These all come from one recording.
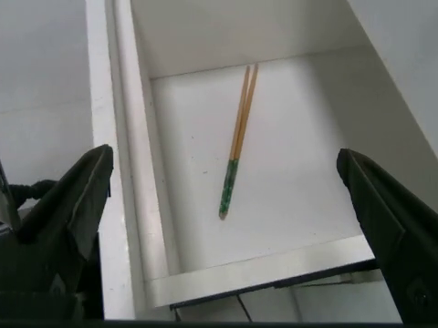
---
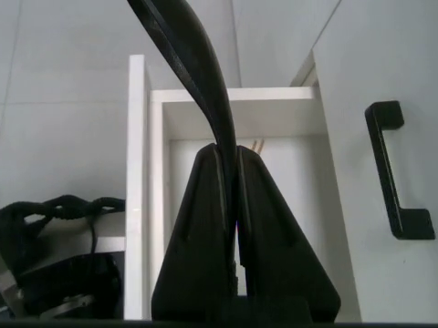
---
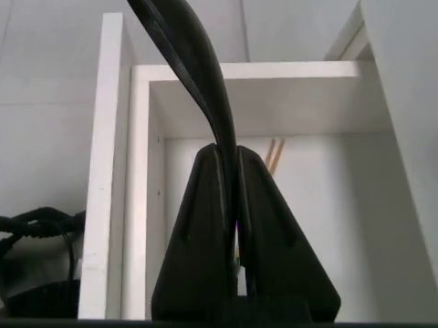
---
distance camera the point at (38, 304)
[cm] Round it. 49 centimetres.
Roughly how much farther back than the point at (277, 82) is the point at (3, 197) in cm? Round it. 46 centimetres.
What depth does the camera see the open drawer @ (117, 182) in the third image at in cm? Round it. 23 centimetres.
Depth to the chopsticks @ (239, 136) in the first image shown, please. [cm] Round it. 41 centimetres.
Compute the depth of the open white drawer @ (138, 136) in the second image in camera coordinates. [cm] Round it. 34 centimetres.
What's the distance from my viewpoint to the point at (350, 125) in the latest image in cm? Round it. 39 centimetres.
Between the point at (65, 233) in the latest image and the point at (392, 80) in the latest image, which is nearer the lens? The point at (392, 80) in the latest image.
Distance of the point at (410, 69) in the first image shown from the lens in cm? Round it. 22 centimetres.
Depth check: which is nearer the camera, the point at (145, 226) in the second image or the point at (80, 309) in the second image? The point at (145, 226) in the second image.
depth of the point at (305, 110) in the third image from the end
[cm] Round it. 43 centimetres.
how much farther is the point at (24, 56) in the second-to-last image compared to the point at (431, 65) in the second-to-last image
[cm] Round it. 78 centimetres.
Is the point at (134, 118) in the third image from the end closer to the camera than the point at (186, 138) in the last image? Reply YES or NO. YES.
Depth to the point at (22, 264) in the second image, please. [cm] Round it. 57 centimetres.
